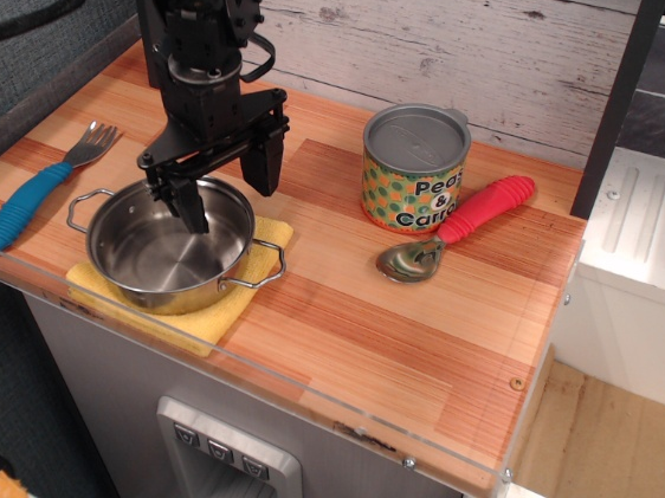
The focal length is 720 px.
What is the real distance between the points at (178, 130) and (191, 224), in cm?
5.7
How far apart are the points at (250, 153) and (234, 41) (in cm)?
10.0
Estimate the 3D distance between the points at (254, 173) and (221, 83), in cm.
10.1
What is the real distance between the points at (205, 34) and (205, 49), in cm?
0.9
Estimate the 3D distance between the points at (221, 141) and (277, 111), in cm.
5.1
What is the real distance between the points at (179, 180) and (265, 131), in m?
0.065
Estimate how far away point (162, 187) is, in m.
0.416
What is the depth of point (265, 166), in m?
0.456
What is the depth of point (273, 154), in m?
0.452
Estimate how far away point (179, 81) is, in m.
0.385
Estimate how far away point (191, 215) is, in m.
0.432
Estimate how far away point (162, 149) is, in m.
0.408
